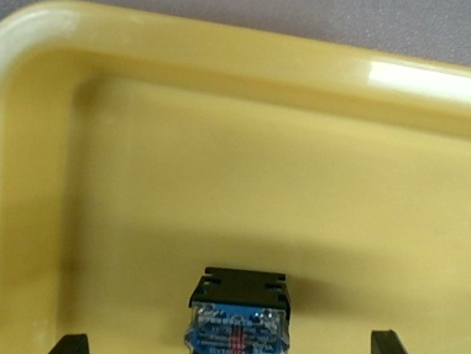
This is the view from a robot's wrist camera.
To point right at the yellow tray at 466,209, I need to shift 88 millimetres right and 42 millimetres up.
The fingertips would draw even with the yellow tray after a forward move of 20 millimetres.
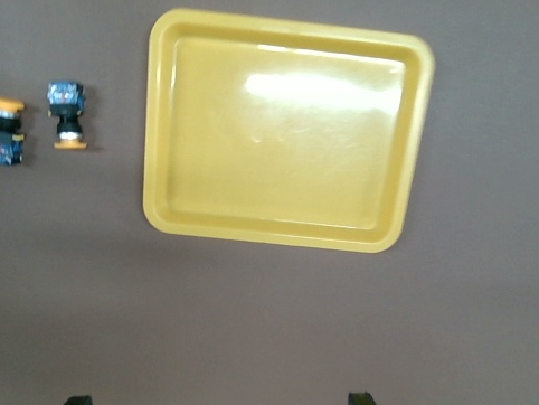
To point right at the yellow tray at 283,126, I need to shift 57 millimetres right and 161 millimetres up.
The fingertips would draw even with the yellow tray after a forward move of 406 millimetres.
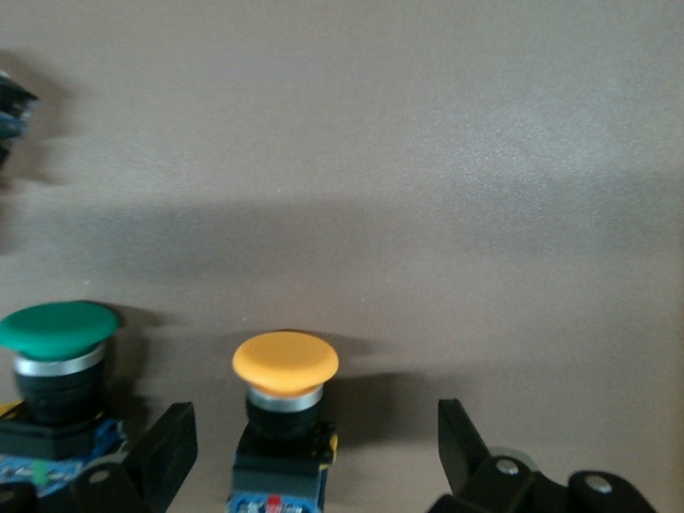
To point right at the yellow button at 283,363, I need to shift 12 millimetres left and 22 millimetres up.
